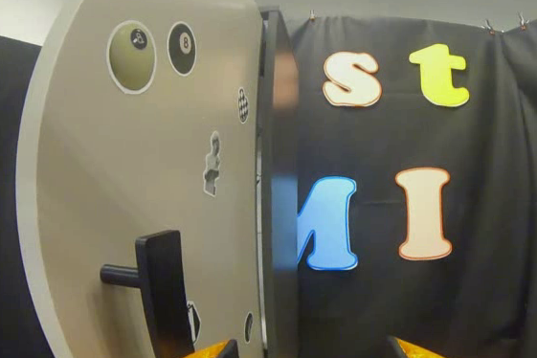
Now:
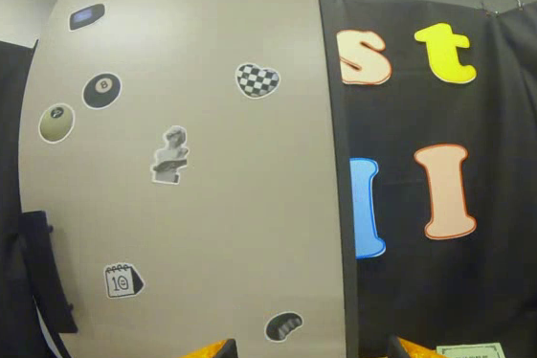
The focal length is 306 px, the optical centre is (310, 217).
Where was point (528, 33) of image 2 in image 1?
[527, 53]
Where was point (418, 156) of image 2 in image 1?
[399, 178]
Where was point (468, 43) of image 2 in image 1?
[464, 65]
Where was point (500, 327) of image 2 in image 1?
[471, 351]
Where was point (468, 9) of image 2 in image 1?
[472, 28]
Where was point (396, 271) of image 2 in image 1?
[366, 287]
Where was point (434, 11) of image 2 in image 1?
[433, 31]
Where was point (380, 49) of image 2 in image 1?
[372, 71]
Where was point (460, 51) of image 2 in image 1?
[455, 73]
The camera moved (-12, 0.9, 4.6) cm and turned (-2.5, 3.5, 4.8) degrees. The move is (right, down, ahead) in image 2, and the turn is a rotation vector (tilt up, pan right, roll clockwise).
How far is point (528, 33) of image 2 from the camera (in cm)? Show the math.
In image 1: (527, 53)
Lens distortion: too large to triangulate
Estimated depth ≈ 67.0 cm
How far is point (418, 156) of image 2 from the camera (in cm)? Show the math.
In image 1: (399, 178)
Lens distortion: too large to triangulate
Estimated depth ≈ 84.6 cm
